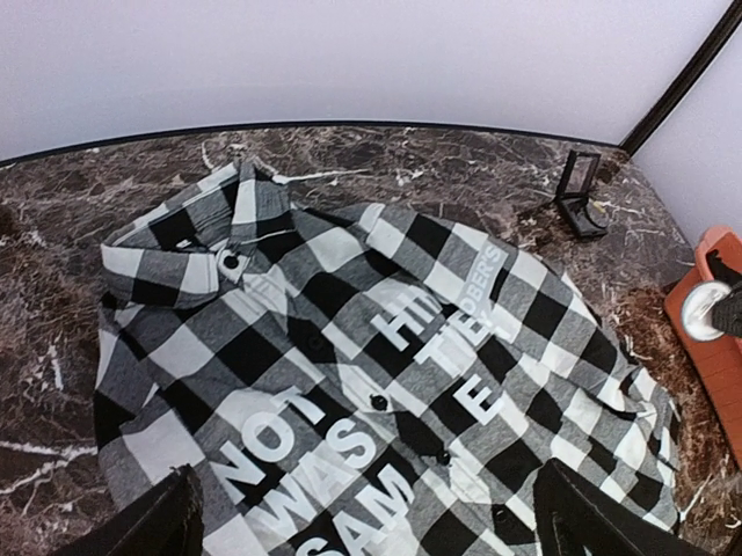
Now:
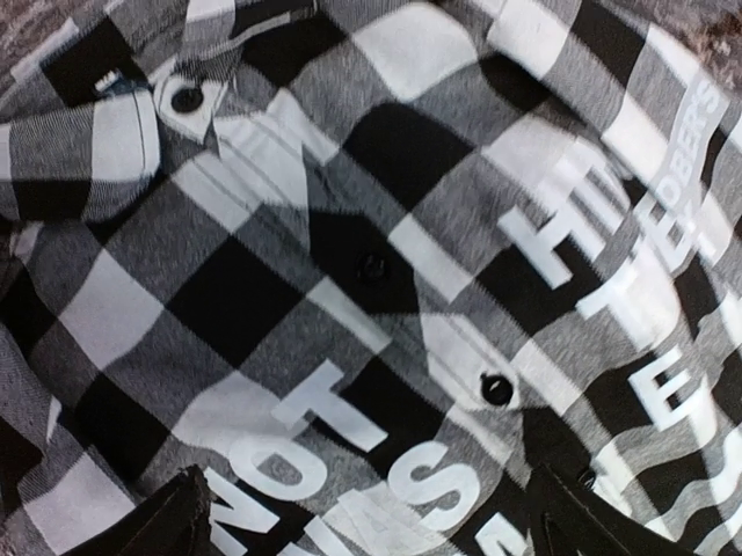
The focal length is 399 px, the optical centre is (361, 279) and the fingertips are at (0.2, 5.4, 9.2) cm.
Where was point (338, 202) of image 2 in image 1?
[299, 314]
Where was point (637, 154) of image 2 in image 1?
[444, 289]
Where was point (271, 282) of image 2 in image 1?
[268, 347]
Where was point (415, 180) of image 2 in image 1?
[333, 306]
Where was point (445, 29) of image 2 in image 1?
[348, 239]
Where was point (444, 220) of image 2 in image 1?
[346, 322]
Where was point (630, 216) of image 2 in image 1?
[438, 316]
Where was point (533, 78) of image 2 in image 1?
[388, 259]
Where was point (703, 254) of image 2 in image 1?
[499, 336]
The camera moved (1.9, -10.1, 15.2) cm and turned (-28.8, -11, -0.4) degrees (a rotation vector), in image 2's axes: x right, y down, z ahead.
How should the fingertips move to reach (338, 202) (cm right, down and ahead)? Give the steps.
Same point in image 1: (299, 314)
Lens distortion: small
Corrected for the turn = (299, 314) rotated by (28.8, 11, 0.4) degrees = (376, 103)
Disparity in y = 103 - 202 = -99 px
Pixels from centre = 103 - 279 = -176 px
Depth = (focal length * move down - pixels from centre * move ahead) / disparity = (399 * (-10.1) - (-176) * 15.2) / (-99) = (-4029.9 - (-2675.2)) / (-99) = -1354.7 / (-99) = 13.7 cm
Right of the camera = (x - centre x) * depth / focal length = (338 - 361) * 13.7 / 399 = -0.8 cm
Down from the camera = (y - centre y) * depth / focal length = (202 - 279) * 13.7 / 399 = -2.6 cm
Offset = (right, down, depth) - fingertips = (-0.8, -2.6, 13.7) - (0.2, 5.4, 9.2) = (-1.0, -8.0, 4.5) cm
Between the fingers? no
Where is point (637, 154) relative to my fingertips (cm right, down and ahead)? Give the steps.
Same point in image 1: (444, 289)
Lens distortion: too large to triangulate
Depth ≈ 13.4 cm
Right of the camera ≈ 11.6 cm
Down from the camera ≈ -5.3 cm
Offset = (right, down, depth) - fingertips = (11.6, -5.3, 13.4) - (0.2, 5.4, 9.2) = (11.4, -10.7, 4.2) cm
Between the fingers? no
